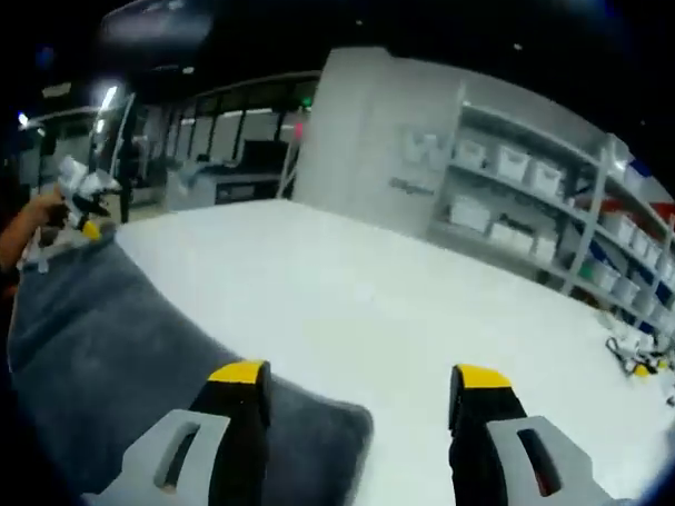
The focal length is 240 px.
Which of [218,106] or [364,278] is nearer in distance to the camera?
[364,278]

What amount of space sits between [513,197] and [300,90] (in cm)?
338.8

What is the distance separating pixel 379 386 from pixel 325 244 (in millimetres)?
462

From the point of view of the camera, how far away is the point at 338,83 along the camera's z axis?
7.515 ft

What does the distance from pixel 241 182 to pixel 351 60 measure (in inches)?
77.19

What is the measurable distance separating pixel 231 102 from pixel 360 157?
3116mm

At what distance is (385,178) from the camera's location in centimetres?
255.5

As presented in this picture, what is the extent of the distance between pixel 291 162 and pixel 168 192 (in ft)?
5.168

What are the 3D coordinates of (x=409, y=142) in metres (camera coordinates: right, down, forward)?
(0.793, -1.239, 2.352)

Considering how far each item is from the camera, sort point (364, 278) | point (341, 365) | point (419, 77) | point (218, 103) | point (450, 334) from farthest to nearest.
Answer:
point (218, 103)
point (419, 77)
point (364, 278)
point (450, 334)
point (341, 365)

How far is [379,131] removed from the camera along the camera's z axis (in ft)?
7.863

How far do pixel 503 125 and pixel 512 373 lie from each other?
2.267m

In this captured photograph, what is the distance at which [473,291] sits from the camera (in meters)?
0.529

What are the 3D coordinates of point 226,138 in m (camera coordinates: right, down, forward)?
(-2.168, -2.201, 3.806)

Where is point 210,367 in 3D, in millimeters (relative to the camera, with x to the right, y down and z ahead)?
(-134, 118, 200)

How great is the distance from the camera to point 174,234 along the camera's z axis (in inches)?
19.86

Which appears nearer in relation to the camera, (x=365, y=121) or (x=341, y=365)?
(x=341, y=365)

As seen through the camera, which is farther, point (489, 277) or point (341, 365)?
point (489, 277)

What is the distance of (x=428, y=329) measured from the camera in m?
0.350

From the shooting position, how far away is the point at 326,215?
1003mm

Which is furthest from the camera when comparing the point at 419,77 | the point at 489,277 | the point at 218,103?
the point at 218,103

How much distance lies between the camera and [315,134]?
8.543 ft

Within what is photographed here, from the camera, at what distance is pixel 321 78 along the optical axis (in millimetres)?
2326
